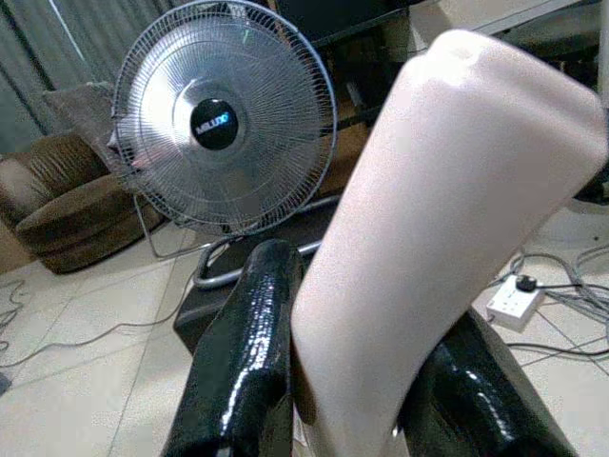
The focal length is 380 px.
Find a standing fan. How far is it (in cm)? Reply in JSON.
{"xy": [224, 129], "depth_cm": 72.7}
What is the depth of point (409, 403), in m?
0.062
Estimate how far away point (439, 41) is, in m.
0.065
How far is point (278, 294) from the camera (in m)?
0.065
